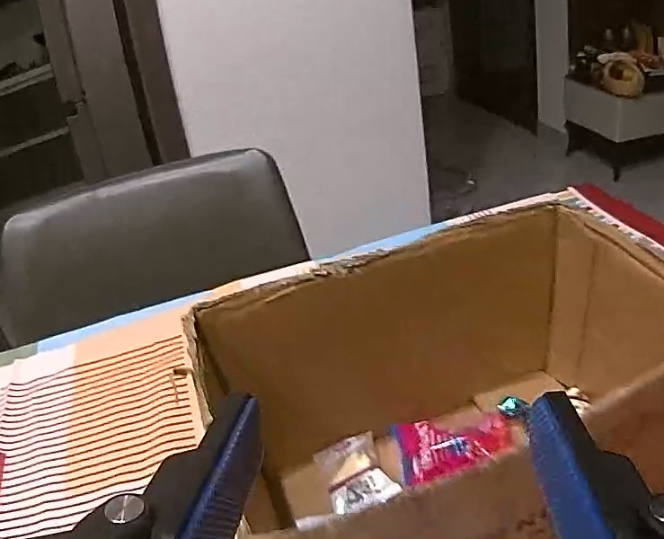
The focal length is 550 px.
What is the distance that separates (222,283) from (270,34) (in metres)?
0.777

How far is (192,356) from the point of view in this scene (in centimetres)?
24.9

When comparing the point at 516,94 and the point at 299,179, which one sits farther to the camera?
the point at 516,94

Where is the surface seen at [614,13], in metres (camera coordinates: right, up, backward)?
(1.283, 1.199, -2.126)

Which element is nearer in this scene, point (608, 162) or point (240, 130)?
point (240, 130)

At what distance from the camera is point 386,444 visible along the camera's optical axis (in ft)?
1.174

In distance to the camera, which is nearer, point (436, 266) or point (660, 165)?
point (436, 266)

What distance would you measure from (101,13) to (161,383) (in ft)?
3.499

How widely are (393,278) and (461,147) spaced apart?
254.2 centimetres

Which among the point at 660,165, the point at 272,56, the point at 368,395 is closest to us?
the point at 368,395

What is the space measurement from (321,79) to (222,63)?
24.0 centimetres

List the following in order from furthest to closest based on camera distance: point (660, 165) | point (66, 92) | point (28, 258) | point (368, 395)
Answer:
point (660, 165) → point (66, 92) → point (28, 258) → point (368, 395)

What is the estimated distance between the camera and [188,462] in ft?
0.297

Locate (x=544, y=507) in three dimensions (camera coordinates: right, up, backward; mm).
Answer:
(88, -103, -208)

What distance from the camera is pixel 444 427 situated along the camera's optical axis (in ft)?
1.188

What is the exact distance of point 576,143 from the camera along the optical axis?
7.917ft

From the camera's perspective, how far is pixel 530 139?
265.8 centimetres

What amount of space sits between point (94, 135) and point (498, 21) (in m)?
2.302

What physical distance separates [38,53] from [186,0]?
7.938 ft

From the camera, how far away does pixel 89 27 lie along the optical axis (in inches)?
46.92

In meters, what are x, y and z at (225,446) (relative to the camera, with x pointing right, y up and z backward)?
(-0.020, -0.032, -0.097)

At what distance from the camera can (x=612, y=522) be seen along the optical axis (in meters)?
0.067

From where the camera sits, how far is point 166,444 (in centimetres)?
39.8
